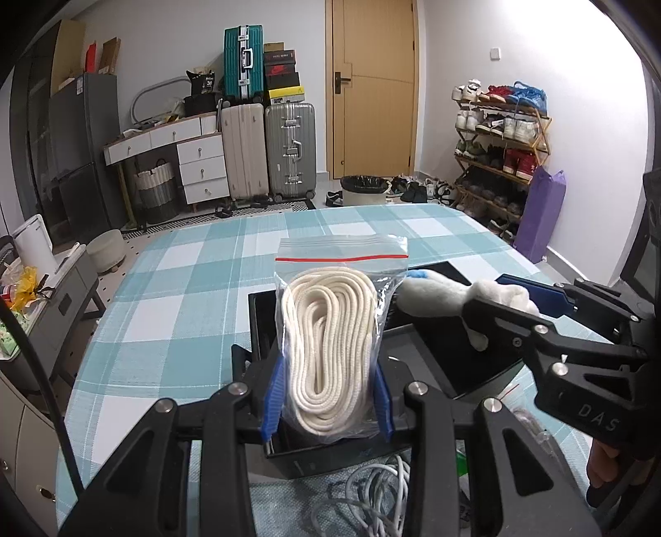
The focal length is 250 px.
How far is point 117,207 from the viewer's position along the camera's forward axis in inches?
58.48

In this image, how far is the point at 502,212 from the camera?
1.250 m

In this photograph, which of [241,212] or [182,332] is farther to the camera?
[241,212]

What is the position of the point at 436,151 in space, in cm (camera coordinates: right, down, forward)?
(101.2, -116.8, 205.3)

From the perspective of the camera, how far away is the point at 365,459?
5.25 inches

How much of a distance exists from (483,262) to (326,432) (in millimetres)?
372

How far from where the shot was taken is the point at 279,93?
1.434 meters

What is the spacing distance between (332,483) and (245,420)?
0.118 meters

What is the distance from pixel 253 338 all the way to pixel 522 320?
15.1cm

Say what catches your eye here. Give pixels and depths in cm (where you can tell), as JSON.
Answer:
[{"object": "open black box", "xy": [475, 364]}, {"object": "table", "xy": [165, 265], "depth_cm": 34.3}, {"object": "bagged rope", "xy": [330, 331]}, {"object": "white cable", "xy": [372, 492]}]

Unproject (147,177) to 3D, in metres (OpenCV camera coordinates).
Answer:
(-1.306, -0.695, 1.383)

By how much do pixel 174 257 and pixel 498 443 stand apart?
44.4 centimetres

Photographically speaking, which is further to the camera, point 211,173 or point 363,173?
point 363,173

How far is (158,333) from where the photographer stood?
231mm

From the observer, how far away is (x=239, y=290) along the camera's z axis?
0.977 ft

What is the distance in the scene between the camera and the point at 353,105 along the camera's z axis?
1.914 m

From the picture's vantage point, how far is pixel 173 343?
8.75 inches

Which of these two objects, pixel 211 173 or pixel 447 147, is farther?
pixel 447 147
